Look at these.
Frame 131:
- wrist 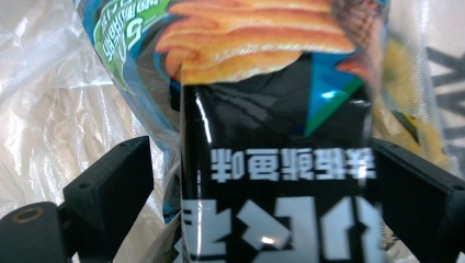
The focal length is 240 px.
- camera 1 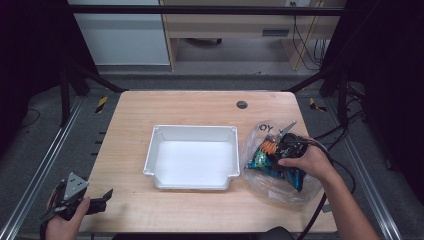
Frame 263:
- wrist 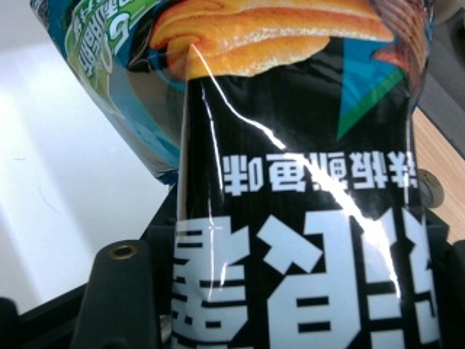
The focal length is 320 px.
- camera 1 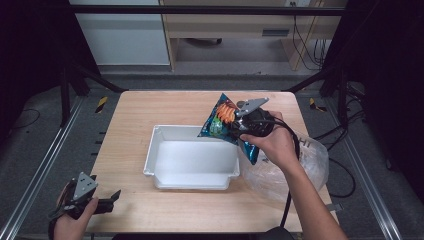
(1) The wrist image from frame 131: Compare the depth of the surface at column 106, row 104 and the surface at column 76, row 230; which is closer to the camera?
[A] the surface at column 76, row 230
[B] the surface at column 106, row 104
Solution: [A] the surface at column 76, row 230
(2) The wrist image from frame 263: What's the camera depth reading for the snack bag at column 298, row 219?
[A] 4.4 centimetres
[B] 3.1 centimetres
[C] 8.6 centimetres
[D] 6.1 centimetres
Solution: [D] 6.1 centimetres
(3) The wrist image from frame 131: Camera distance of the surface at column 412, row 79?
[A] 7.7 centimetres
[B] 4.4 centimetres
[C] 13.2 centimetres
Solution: [C] 13.2 centimetres
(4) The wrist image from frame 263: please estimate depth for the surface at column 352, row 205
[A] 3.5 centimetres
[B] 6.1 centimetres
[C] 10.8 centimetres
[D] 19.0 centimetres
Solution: [B] 6.1 centimetres
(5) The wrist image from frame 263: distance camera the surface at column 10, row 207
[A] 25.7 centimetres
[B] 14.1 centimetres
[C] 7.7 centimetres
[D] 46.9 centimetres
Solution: [A] 25.7 centimetres
